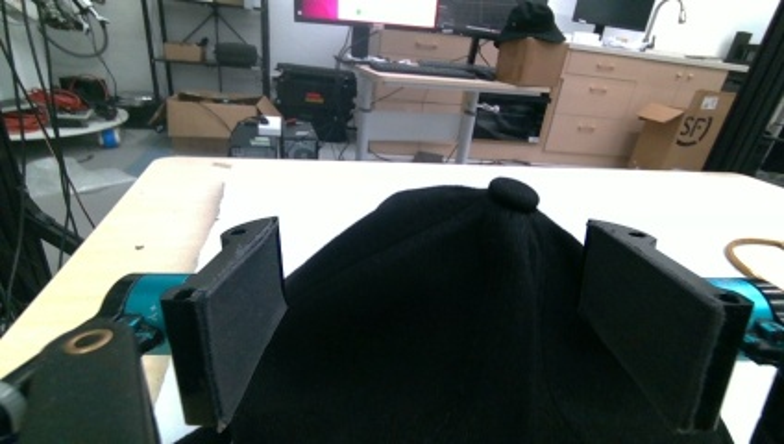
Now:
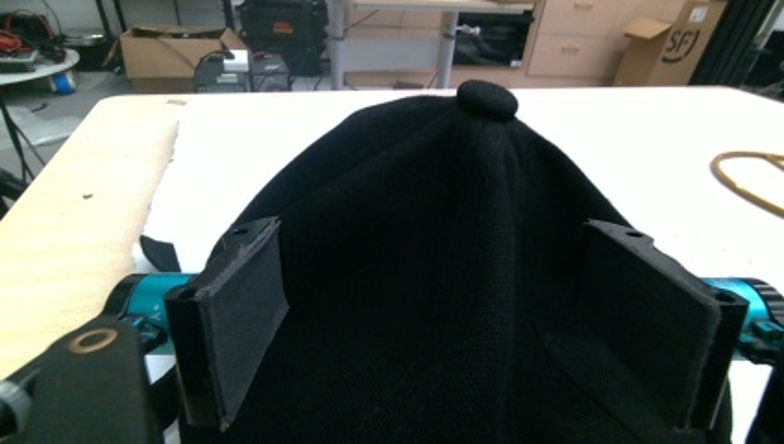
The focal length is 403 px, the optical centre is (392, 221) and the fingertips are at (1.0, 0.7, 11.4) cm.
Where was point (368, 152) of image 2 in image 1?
[412, 230]
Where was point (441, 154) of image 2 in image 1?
[470, 235]
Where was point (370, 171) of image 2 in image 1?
[409, 245]
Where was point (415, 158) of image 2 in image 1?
[447, 237]
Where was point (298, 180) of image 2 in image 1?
[348, 250]
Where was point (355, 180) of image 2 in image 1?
[395, 253]
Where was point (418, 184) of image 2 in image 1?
[450, 259]
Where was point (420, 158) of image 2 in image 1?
[452, 237]
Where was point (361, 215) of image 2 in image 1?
[398, 284]
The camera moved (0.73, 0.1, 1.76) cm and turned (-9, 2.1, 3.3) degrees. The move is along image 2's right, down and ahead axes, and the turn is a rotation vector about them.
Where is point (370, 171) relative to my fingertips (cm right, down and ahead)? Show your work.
Same point in image 1: (409, 245)
Lens distortion: small
Without the rotation = (409, 245) rotated by (9, -2.1, -3.3) degrees = (394, 181)
Parallax in x = 394 − 370 = 24 px
Pixels from centre = 394 − 392 = 2 px
Depth = (focal length × move right − pixels from centre × move ahead) ÷ parallax = (403 × 0.73 − 2 × 1.76) ÷ 24 = (294.19 − 3.52) ÷ 24 = 290.67 ÷ 24 = 12.1 cm
Right of the camera = (x − centre x) × depth ÷ focal length = (370 − 392) × 12.1 ÷ 403 = -0.7 cm
Down from the camera = (y − centre y) × depth ÷ focal length = (171 − 221) × 12.1 ÷ 403 = -1.5 cm
From the fingertips = (right, down, depth) − fingertips = (-0.7, -1.5, 12.1) − (1.0, 0.7, 11.4) = (-1.7, -2.2, 0.7) cm
Between the fingers? no
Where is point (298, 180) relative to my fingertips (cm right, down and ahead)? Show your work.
Same point in image 1: (348, 250)
Lens distortion: small
Without the rotation = (348, 250) rotated by (9, -2.1, -3.3) degrees = (333, 190)
Parallax in x = 333 − 298 = 35 px
Pixels from centre = 333 − 392 = -59 px
Depth = (focal length × move right − pixels from centre × move ahead) ÷ parallax = (403 × 0.73 − (-59) × 1.76) ÷ 35 = (294.19 − (-103.84)) ÷ 35 = 398.03 ÷ 35 = 11.4 cm
Right of the camera = (x − centre x) × depth ÷ focal length = (298 − 392) × 11.4 ÷ 403 = -2.7 cm
Down from the camera = (y − centre y) × depth ÷ focal length = (180 − 221) × 11.4 ÷ 403 = -1.2 cm
From the fingertips = (right, down, depth) − fingertips = (-2.7, -1.2, 11.4) − (1.0, 0.7, 11.4) = (-3.7, -1.9, 0.0) cm
Between the fingers? no
